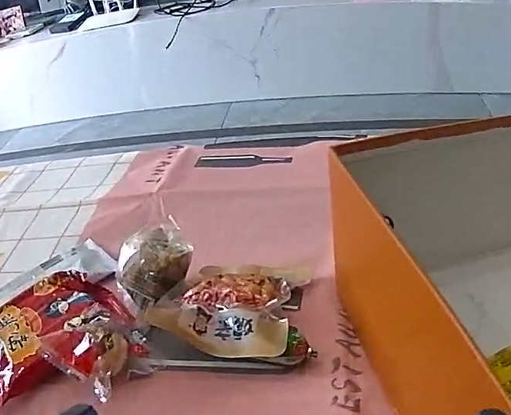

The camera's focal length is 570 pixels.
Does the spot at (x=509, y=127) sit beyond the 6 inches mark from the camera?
Yes.
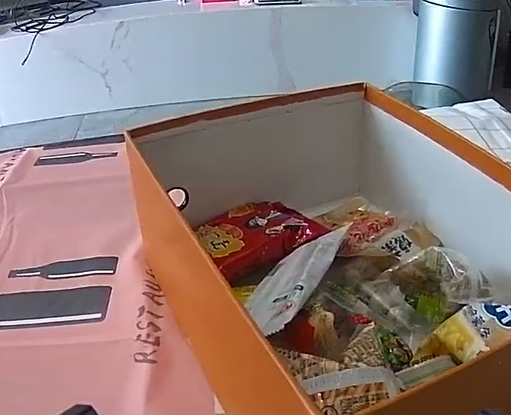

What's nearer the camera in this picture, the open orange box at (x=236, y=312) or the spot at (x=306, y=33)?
The open orange box at (x=236, y=312).
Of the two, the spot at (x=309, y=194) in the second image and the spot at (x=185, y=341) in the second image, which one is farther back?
The spot at (x=309, y=194) in the second image.
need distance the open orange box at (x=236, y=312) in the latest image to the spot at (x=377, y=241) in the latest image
8.6 inches.
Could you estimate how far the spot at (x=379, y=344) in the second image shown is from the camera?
12.5 inches.
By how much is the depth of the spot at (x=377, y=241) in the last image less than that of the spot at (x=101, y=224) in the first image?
3.2 inches.
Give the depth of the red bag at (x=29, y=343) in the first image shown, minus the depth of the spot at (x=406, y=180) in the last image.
-4.0 inches.
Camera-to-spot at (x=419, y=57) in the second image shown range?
68.7 inches.
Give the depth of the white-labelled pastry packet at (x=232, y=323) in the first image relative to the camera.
14.2 inches.
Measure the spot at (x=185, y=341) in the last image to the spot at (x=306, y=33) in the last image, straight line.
61.8 inches.
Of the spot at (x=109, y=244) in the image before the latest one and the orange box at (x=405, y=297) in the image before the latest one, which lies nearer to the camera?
The orange box at (x=405, y=297) in the image before the latest one.
